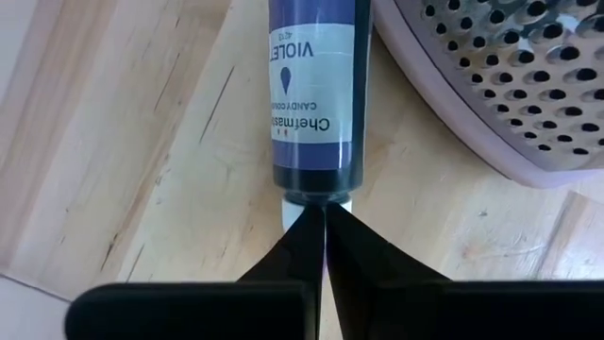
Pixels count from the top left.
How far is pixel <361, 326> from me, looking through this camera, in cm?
About 6.7 cm from the camera.
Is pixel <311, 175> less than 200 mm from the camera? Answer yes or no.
Yes.
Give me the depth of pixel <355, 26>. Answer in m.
It's roughly 0.094 m from the lens.
